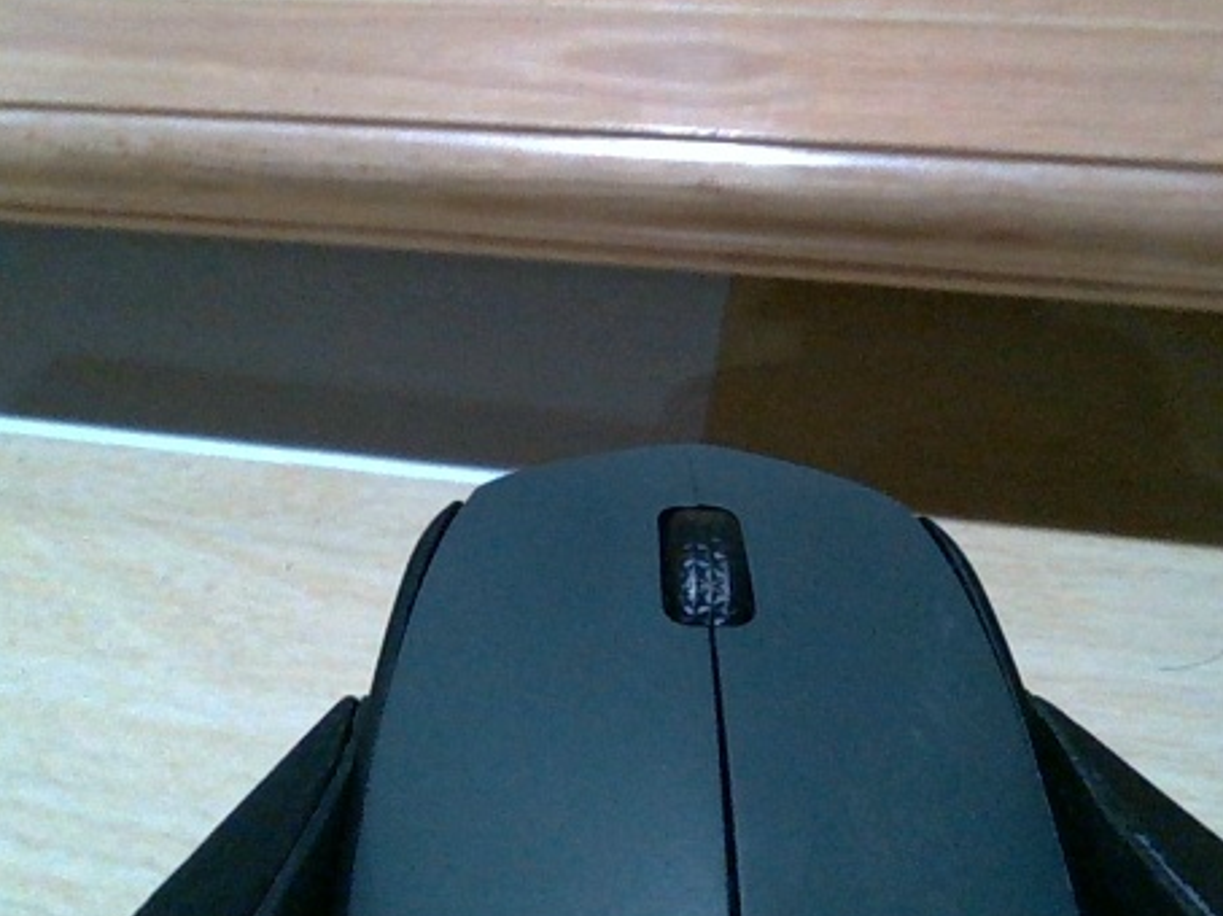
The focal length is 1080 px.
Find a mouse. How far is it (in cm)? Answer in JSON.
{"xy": [707, 852], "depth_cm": 7.8}
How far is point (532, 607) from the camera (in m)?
0.097
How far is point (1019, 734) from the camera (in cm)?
8.9
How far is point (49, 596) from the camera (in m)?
0.217
